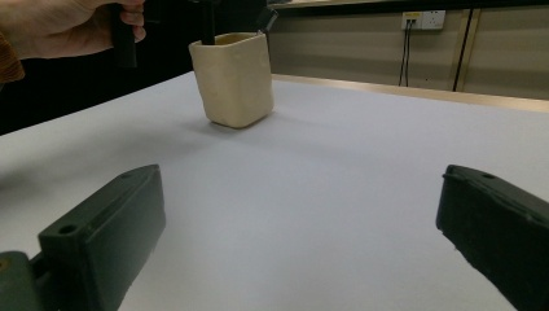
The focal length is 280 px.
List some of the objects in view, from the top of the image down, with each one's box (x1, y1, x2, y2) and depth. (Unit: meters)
1. white power outlet: [421, 10, 445, 30]; 1.219 m
2. white power outlet: [401, 12, 422, 30]; 1.255 m
3. beige cup: [189, 32, 273, 128]; 0.336 m

